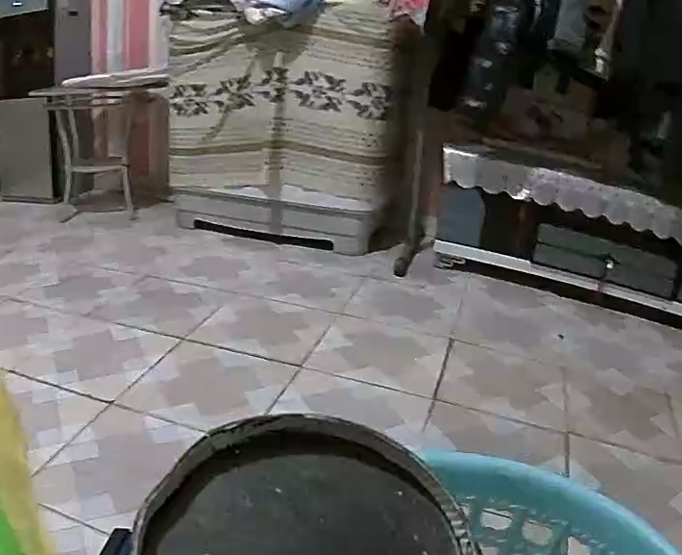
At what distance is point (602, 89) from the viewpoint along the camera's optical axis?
1774mm

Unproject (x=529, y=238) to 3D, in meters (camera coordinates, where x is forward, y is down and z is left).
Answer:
(1.882, -0.144, -0.615)

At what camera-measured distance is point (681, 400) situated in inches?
53.16

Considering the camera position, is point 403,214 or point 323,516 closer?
point 323,516

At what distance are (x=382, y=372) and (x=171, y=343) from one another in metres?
0.500

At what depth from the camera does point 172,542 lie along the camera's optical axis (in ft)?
0.274

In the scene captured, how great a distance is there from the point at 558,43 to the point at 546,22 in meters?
0.084

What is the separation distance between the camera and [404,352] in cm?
142.1

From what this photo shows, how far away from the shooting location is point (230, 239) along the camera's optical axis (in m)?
2.075

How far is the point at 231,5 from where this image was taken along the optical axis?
70.20 inches

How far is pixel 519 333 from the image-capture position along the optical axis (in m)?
1.594

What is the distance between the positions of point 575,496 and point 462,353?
1204 mm

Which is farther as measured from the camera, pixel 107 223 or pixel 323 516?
pixel 107 223

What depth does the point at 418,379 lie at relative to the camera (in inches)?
51.89

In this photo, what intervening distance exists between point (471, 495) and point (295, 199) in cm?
175.6

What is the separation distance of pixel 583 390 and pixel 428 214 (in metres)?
0.971

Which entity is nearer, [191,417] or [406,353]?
[191,417]

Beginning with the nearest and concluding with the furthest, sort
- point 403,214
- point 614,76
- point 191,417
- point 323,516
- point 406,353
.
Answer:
point 323,516
point 191,417
point 406,353
point 614,76
point 403,214

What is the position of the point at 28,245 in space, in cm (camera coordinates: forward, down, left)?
(194.8, -15.4, 112.0)

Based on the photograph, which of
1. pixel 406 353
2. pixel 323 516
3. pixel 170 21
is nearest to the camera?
pixel 323 516

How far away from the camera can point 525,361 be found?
1.445 meters

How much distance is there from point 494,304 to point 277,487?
1733 mm

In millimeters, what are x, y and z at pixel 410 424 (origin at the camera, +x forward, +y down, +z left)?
(1147, 287, -140)
